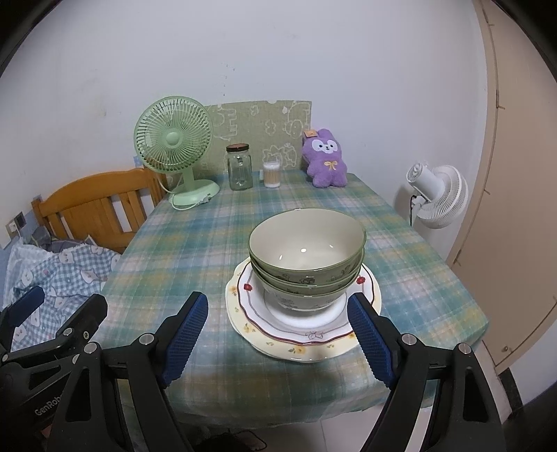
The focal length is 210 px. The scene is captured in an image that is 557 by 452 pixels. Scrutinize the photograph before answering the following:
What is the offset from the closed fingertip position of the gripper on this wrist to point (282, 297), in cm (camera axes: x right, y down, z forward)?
(0.4, 2.2, 7.7)

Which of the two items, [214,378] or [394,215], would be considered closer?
[214,378]

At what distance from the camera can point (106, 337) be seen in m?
0.23

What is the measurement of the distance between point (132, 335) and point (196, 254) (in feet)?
0.67

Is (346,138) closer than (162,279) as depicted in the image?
No

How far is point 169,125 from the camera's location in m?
0.43

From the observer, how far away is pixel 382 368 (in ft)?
0.22

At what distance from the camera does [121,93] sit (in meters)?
0.50

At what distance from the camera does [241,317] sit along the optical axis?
24.0 centimetres

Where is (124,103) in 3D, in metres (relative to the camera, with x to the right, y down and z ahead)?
(-0.565, -0.501, 0.527)

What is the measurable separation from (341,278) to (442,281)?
285mm

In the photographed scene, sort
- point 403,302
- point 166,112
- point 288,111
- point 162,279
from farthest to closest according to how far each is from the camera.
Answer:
point 288,111 > point 166,112 > point 162,279 > point 403,302

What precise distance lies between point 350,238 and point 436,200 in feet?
2.36

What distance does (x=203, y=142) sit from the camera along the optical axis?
0.50 m

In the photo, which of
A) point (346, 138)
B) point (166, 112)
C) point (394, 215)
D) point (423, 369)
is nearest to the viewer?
point (423, 369)

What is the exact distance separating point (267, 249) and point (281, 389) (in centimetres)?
16.5

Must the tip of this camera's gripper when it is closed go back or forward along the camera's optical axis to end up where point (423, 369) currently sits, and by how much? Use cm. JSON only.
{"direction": "back", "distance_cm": 7.5}

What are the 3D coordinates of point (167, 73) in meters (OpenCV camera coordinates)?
(-0.378, -0.569, 0.507)

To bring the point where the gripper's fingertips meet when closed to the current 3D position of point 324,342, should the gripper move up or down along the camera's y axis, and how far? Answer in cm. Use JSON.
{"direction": "down", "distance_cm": 7.3}

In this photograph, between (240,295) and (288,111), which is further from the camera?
(288,111)

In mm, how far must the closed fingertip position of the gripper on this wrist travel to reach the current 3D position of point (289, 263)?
122

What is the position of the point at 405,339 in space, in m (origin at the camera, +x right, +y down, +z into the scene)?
(0.054, 0.043, 0.071)

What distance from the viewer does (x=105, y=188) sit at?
2.189 feet

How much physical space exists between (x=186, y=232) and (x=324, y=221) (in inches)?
13.41

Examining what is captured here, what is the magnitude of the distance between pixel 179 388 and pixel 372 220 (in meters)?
0.52

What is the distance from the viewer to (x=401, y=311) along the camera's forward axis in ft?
0.90

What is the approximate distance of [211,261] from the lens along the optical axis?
0.39 metres
